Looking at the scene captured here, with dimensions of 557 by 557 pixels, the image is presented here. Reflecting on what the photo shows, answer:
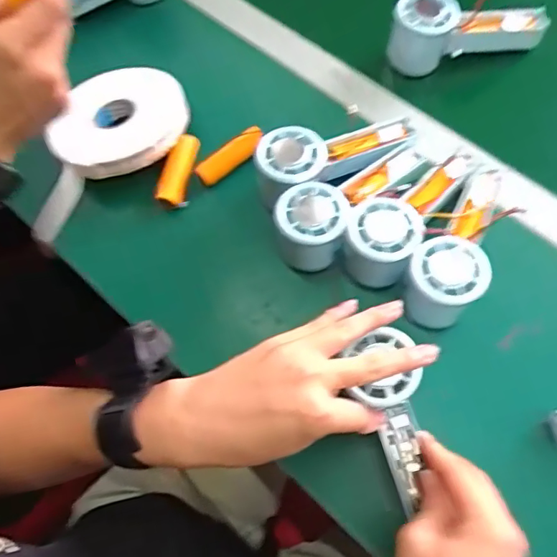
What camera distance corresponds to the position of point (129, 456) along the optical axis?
341 millimetres

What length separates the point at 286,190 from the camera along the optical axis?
0.427 meters

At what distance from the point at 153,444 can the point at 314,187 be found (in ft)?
0.765

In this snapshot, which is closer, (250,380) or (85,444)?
(250,380)

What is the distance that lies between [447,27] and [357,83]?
0.100m

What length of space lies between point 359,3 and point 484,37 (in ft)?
2.196

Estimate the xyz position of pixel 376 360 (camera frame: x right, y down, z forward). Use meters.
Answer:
(0.064, 0.054, 0.331)

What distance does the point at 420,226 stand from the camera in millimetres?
407

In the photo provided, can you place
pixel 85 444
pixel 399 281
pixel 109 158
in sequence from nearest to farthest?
pixel 85 444
pixel 399 281
pixel 109 158

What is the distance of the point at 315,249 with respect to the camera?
42.1 centimetres

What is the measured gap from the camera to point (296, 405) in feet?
1.013

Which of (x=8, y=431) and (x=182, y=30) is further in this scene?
(x=182, y=30)

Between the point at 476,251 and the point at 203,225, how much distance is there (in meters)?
0.286

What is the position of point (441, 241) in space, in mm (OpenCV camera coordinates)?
(128, -29, 399)

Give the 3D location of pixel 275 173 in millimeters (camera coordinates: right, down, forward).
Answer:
(-2, -88, 438)

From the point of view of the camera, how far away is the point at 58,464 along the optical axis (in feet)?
1.286

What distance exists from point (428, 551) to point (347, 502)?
0.327 ft

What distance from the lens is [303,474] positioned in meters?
0.409

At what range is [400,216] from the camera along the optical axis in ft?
1.349

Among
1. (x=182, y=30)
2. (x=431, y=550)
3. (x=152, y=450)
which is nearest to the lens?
(x=431, y=550)

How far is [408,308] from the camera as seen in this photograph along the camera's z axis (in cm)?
43.0

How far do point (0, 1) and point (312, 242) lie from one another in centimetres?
26.3
